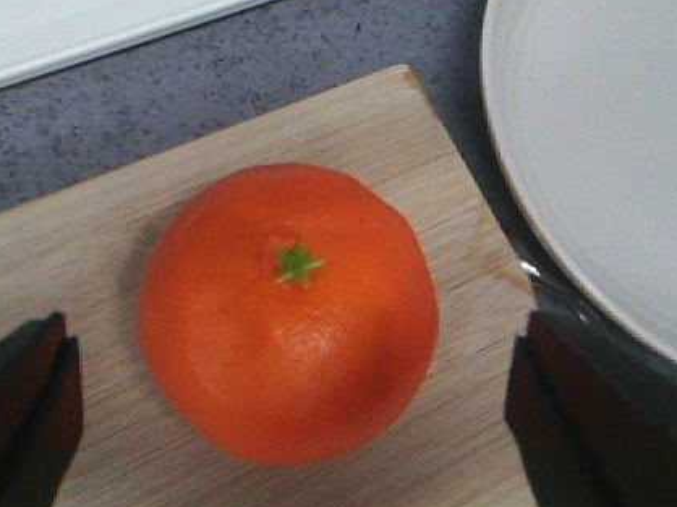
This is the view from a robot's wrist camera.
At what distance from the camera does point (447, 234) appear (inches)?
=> 9.4 inches
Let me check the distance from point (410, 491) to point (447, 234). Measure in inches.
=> 2.9 inches
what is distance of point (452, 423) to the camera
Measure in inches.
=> 8.9 inches
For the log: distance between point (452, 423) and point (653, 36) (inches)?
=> 6.5 inches
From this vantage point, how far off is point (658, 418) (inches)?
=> 3.3 inches
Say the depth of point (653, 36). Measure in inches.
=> 11.5 inches
